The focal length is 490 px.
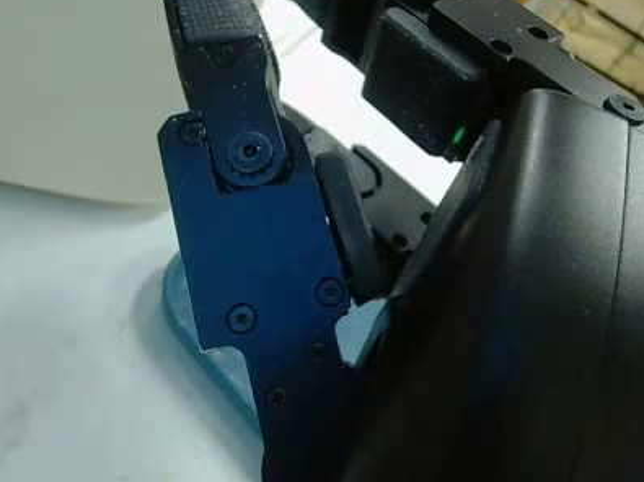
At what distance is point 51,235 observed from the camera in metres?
0.205

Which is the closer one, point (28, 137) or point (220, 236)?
point (220, 236)

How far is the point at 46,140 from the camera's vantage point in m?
0.198

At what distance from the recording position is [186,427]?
0.575 ft

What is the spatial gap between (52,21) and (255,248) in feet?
0.464

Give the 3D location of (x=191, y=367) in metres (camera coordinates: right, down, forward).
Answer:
(-0.048, 0.046, 0.191)

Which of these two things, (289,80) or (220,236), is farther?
(289,80)

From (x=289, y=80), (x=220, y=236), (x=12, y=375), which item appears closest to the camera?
(x=220, y=236)

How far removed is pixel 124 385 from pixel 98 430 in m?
0.016

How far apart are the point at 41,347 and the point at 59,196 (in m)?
0.074

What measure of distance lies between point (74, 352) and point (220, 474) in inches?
2.52

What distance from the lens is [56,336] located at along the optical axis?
0.585 feet

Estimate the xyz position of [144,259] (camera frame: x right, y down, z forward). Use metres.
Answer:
(-0.074, 0.007, 0.216)

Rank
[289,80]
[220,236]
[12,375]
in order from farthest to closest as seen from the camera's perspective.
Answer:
[289,80] > [12,375] > [220,236]

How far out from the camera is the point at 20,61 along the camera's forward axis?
17.6 cm

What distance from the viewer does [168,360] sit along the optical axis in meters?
0.189

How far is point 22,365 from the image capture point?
167mm

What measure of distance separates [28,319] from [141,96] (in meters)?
0.089

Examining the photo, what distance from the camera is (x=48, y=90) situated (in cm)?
18.5

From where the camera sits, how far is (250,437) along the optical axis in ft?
0.596

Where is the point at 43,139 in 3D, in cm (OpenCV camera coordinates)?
(-10.7, -4.0, 19.7)
